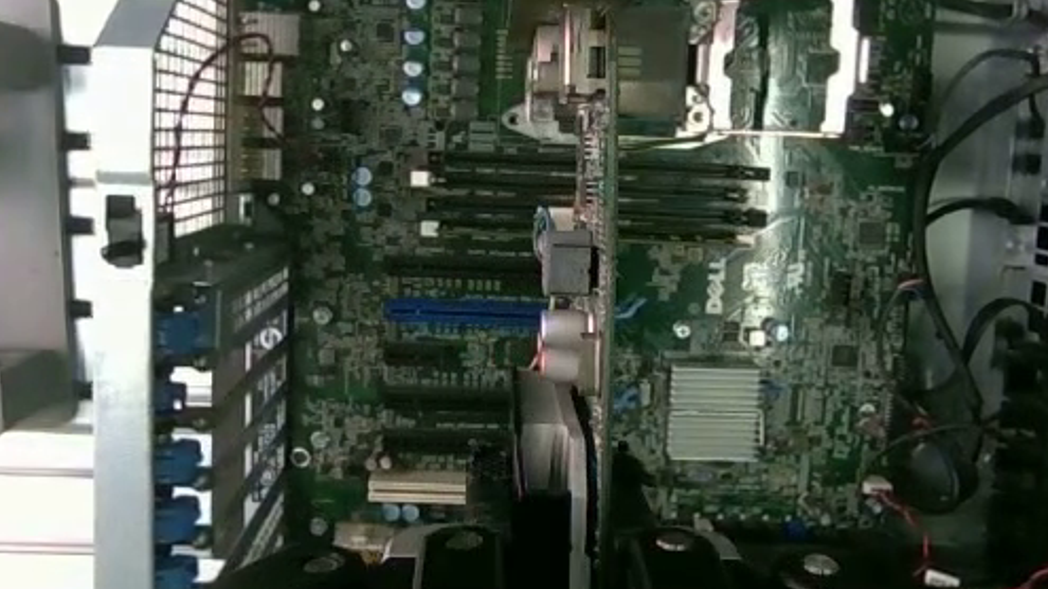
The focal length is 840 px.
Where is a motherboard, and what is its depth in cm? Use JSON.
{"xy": [754, 145], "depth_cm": 37.9}
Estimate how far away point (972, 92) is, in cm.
38.8
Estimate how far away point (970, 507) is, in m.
0.386
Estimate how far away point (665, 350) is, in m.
0.387
